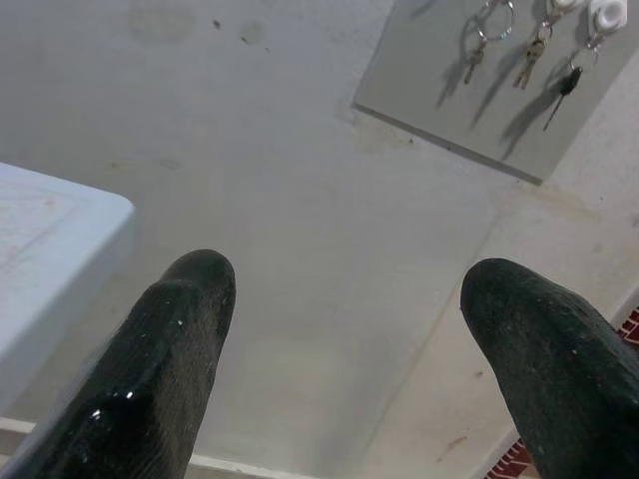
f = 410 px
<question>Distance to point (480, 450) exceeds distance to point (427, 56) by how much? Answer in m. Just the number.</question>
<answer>0.383</answer>
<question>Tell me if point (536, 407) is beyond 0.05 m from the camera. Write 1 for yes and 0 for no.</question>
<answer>1</answer>
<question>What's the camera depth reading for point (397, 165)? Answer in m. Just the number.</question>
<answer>0.581</answer>
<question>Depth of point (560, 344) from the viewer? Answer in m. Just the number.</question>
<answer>0.067</answer>
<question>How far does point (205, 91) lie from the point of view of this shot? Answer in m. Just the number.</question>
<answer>0.529</answer>
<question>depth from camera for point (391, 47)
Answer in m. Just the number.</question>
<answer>0.508</answer>
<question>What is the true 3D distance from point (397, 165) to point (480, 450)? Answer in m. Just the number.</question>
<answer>0.696</answer>
